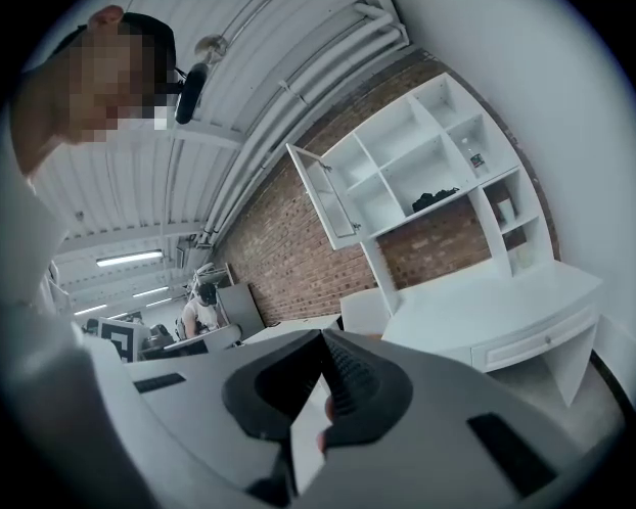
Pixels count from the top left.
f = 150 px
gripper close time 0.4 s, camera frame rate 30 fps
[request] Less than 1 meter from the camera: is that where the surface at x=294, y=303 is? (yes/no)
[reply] no
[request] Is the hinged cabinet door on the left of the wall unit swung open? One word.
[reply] Yes
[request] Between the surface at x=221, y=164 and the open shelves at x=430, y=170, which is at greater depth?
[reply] The surface at x=221, y=164 sits farther back.
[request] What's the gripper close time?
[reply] 0.4 s
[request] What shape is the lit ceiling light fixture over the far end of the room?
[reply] long, thin strip
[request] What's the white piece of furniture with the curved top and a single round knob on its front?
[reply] a desk with a drawer
